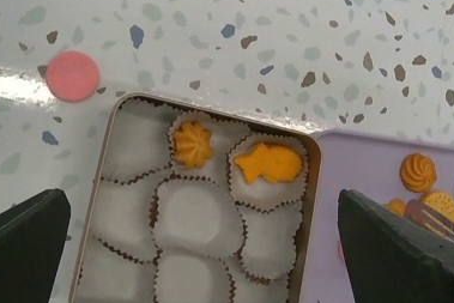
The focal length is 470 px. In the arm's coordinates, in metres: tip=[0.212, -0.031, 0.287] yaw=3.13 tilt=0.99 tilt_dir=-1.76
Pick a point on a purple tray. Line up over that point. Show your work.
Purple tray: pixel (361, 163)
Where the gripper would land: (131, 186)
Offset right in the picture ≈ 0.232 m
Offset up in the picture ≈ 0.023 m
Picture right, in the arm's axes = (cos(yaw), sin(yaw)) = (cos(3.13), sin(3.13)) = (-1.000, 0.012)
Picture up, in the arm's axes = (-sin(yaw), cos(yaw)) = (-0.012, -1.000)
Move = offset right × picture right + offset up × picture up = 0.232 × (-1.000, 0.012) + 0.023 × (-0.012, -1.000) = (-0.232, -0.020) m
Target = tip + move = (0.212, -0.031) + (-0.232, -0.020) = (-0.020, -0.051) m
Length of the move = √((-0.232)² + (-0.020)²) = 0.233 m
Lined up before moving (within 0.02 m)? 0.233 ≥ 0.02, so no
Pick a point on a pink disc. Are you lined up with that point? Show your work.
Pink disc: pixel (71, 71)
Where the gripper would land: (131, 186)
Offset right in the picture ≈ -0.054 m
Offset up in the picture ≈ 0.099 m
Picture right, in the arm's axes = (cos(yaw), sin(yaw)) = (cos(3.13), sin(3.13)) = (-1.000, 0.012)
Picture up, in the arm's axes = (-sin(yaw), cos(yaw)) = (-0.012, -1.000)
Move = offset right × picture right + offset up × picture up = -0.054 × (-1.000, 0.012) + 0.099 × (-0.012, -1.000) = (0.053, -0.100) m
Target = tip + move = (0.212, -0.031) + (0.053, -0.100) = (0.265, -0.131) m
Length of the move = √(0.053² + (-0.100)²) = 0.113 m
Lined up (within 0.02 m)? 0.113 ≥ 0.02, so no
